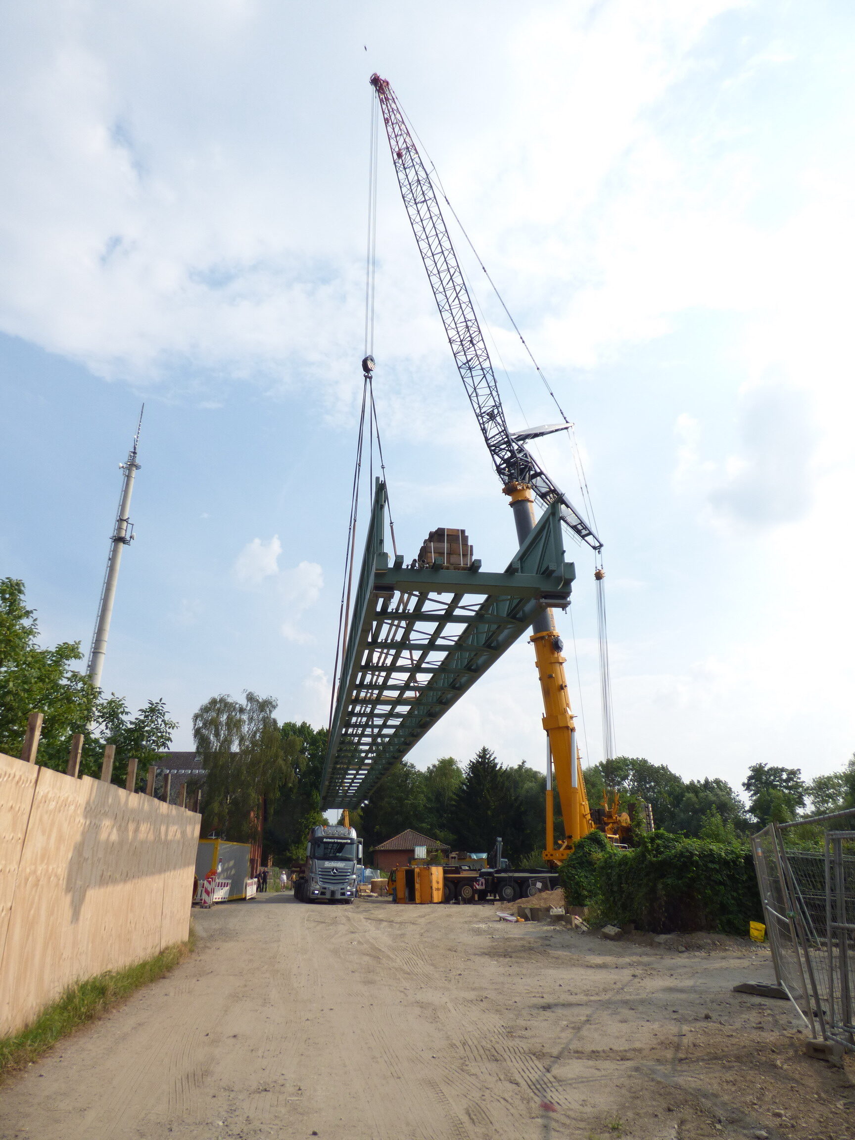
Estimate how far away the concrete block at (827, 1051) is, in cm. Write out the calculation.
Edges: (804, 1043), (843, 1057)
Real span ≈ 37.3 cm
Span in the image = √((843 − 804)² + (1057 − 1043)²) = 41 px
Focal length ≈ 710 px
Depth = focal length × real span ÷ span in the image = 710 × 37.3 ÷ 41 = 645.9 cm
